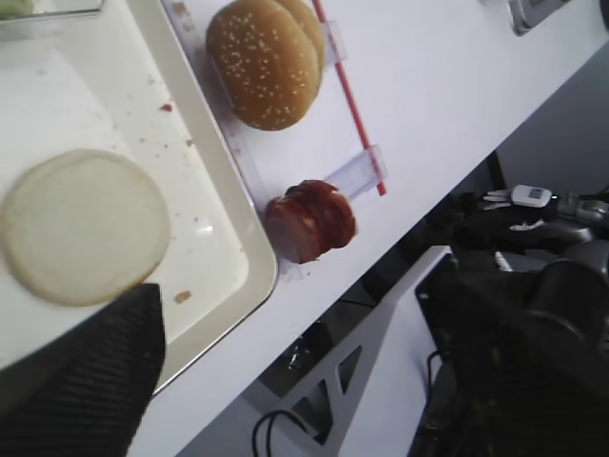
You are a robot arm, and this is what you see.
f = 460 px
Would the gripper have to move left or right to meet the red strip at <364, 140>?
right
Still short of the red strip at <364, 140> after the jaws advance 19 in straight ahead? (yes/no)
no
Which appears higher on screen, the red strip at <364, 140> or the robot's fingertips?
the red strip at <364, 140>
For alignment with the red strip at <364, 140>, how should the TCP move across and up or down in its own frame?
2.5 in to the right; 1.7 in down
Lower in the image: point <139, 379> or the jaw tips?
point <139, 379>
